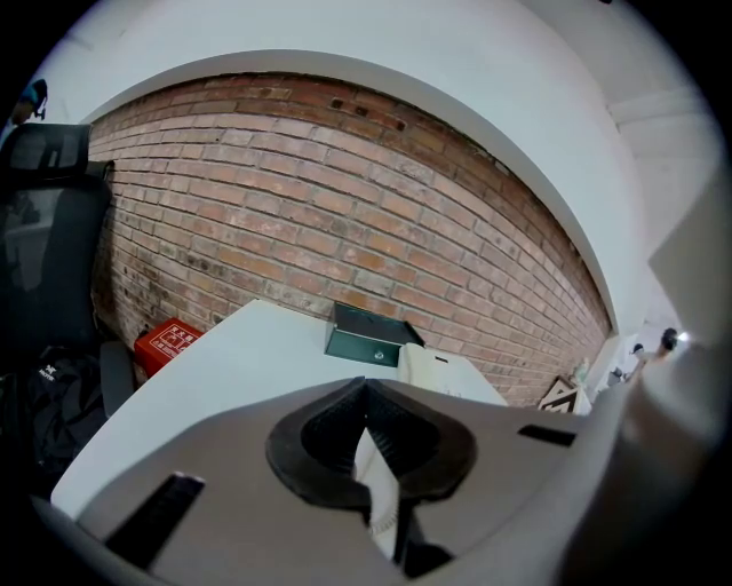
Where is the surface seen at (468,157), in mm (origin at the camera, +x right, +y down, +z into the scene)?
(324, -428, 414)

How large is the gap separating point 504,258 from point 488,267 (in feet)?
0.275

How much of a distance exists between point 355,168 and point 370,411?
520 mm

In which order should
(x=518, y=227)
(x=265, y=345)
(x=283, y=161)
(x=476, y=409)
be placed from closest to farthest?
(x=476, y=409), (x=265, y=345), (x=283, y=161), (x=518, y=227)

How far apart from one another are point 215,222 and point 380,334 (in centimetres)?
58.8

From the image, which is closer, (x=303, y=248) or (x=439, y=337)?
(x=303, y=248)

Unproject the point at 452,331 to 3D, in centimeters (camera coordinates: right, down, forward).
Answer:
(31.5, 14.0, 58.2)

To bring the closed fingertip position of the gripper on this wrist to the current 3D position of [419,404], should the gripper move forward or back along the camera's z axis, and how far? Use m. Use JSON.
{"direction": "back", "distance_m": 0.038}

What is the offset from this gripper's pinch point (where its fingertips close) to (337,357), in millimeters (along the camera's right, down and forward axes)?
(-71, 95, 269)

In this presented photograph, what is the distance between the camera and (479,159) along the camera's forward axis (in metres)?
0.416

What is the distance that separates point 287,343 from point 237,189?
0.463 metres

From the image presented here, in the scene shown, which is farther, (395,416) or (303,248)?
(303,248)

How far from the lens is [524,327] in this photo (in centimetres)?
62.6

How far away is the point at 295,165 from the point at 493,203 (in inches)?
24.62

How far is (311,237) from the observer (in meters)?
0.454

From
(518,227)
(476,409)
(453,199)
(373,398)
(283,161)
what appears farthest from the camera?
(518,227)

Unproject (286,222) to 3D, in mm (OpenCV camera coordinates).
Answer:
(-219, -195, 435)

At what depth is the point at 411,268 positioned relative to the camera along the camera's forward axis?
0.503 m

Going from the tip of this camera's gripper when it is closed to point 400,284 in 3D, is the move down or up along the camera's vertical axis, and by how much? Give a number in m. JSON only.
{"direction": "up", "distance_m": 0.079}

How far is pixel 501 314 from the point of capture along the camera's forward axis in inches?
23.10

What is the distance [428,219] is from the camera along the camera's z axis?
0.466 metres

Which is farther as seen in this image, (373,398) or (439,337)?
(439,337)

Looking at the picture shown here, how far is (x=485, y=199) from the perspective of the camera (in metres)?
0.457

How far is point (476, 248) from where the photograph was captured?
0.503 m

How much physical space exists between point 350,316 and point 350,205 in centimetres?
30.1

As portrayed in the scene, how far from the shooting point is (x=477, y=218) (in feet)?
1.554

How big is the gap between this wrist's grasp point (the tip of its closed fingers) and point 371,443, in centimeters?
18.2
